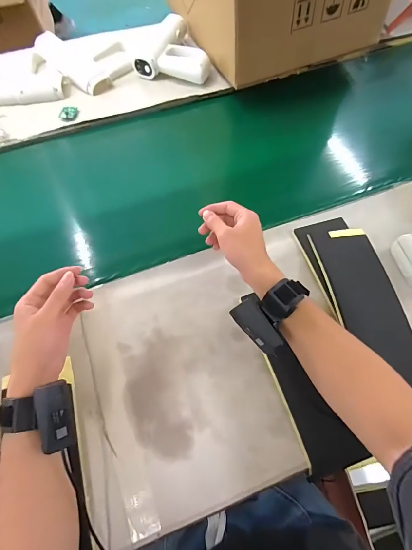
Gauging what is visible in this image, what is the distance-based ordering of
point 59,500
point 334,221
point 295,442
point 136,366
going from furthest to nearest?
point 334,221, point 136,366, point 295,442, point 59,500

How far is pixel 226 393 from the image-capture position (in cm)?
41.4

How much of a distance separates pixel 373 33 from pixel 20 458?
1000 mm

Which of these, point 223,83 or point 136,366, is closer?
point 136,366

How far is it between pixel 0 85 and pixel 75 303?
2.084 feet

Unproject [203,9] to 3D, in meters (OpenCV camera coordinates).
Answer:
(-0.005, -0.589, 0.655)

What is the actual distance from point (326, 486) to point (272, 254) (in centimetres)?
55.5

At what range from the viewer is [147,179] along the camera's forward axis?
690mm

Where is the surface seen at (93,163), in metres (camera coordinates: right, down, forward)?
(-0.246, -0.243, 0.643)

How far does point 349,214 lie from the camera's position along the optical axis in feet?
1.734

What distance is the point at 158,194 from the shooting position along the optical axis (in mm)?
705

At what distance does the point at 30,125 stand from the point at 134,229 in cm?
31.5

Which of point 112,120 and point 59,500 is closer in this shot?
point 59,500

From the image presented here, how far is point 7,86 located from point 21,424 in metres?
0.758

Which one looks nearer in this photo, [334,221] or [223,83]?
[334,221]

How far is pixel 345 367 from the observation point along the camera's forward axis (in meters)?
0.333

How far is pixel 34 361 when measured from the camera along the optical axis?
1.117 ft

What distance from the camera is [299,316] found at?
1.184 feet

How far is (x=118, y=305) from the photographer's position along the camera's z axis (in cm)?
46.5

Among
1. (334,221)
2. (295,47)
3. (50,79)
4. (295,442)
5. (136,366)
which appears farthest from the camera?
(50,79)

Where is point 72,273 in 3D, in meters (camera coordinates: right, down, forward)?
(-0.171, -0.002, 0.378)

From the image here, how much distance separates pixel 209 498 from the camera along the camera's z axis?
0.371 metres

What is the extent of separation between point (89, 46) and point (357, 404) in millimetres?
940
